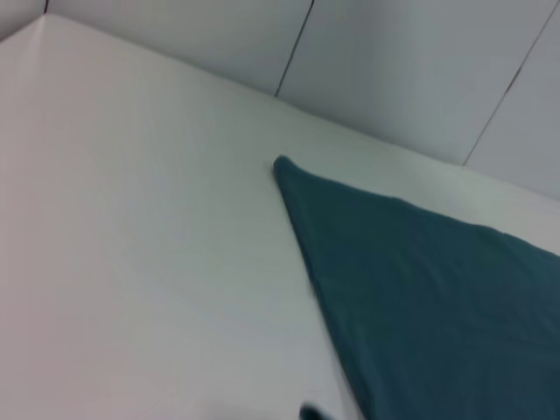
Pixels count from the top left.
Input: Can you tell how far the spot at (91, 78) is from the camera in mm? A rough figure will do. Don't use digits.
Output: six hundred sixty millimetres
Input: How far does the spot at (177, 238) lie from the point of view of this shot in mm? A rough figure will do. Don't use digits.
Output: four hundred fourteen millimetres
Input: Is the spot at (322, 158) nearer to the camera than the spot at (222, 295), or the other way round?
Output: the spot at (222, 295)
